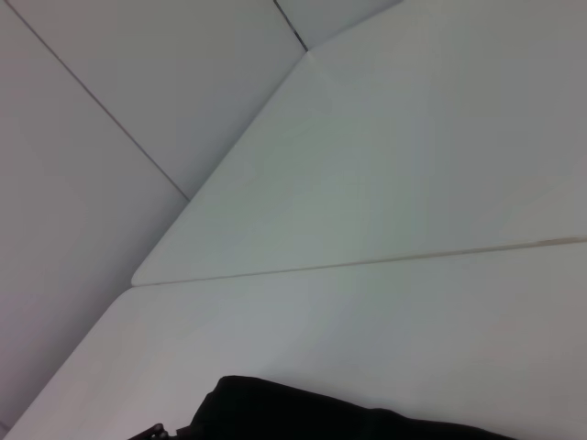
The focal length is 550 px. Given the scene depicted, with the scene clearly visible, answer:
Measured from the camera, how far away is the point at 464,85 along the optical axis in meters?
0.58

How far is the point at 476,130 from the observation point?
500 millimetres

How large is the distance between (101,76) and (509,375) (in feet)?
2.27

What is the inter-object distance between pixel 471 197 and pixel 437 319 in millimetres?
118

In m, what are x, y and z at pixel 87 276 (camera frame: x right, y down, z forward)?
(-0.290, 0.075, 0.769)

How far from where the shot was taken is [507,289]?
344 millimetres

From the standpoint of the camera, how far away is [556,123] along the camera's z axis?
0.44m

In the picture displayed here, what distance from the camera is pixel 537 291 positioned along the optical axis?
32.9 cm

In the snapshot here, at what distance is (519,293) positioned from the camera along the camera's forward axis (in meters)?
0.34

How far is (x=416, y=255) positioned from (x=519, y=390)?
0.482ft

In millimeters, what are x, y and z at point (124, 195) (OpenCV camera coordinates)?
(-253, -38, 809)

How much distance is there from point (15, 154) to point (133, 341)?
298 millimetres

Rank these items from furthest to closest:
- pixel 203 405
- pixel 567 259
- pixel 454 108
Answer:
pixel 454 108, pixel 203 405, pixel 567 259

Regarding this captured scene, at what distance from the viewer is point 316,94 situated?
2.786 ft

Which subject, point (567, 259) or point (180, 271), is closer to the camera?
point (567, 259)

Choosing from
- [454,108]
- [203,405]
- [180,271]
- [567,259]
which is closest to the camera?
[567,259]

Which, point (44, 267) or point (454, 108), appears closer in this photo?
point (454, 108)

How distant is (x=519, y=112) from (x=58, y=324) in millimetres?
613

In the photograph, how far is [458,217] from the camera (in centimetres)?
42.4

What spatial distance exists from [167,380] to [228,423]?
136mm

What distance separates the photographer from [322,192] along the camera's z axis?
0.59 meters

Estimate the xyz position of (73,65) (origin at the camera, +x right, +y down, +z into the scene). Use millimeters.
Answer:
(-307, -213, 765)

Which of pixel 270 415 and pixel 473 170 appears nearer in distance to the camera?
pixel 270 415
